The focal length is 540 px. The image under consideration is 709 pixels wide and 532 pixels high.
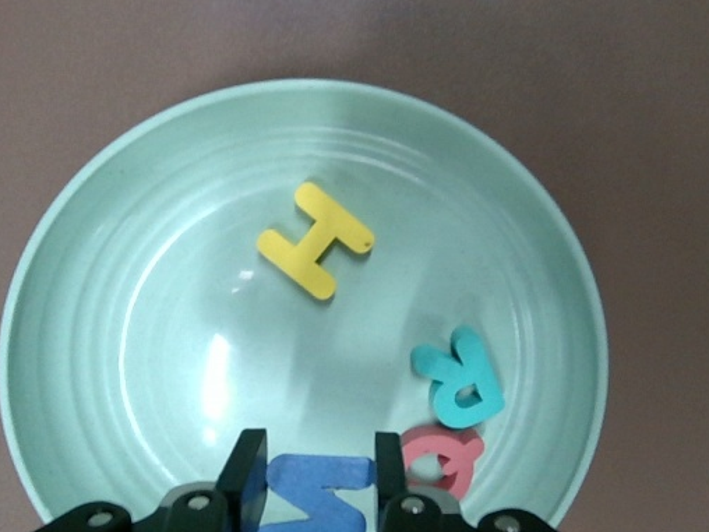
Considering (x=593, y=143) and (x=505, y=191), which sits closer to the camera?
(x=505, y=191)

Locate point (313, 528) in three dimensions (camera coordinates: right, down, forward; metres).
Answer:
(-0.011, 0.072, 0.147)

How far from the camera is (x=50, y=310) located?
7.04 inches

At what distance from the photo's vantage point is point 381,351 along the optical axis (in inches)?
7.87

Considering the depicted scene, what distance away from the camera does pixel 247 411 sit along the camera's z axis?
0.661 feet

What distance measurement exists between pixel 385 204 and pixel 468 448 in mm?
95

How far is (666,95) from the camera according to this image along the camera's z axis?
196 mm

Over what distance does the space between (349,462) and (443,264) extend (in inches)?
3.05

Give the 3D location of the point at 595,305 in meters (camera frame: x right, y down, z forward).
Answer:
(0.078, 0.013, 0.175)

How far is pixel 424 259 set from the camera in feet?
0.64

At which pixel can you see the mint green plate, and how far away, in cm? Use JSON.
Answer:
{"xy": [112, 352], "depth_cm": 19.4}

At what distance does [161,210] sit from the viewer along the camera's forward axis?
7.29 inches

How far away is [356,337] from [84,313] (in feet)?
0.32

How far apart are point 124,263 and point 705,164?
214mm

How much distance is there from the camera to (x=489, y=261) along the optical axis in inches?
7.64

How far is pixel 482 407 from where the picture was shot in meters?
0.20

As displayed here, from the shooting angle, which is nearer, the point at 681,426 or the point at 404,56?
the point at 404,56

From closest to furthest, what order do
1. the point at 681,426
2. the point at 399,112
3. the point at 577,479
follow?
the point at 399,112 → the point at 577,479 → the point at 681,426
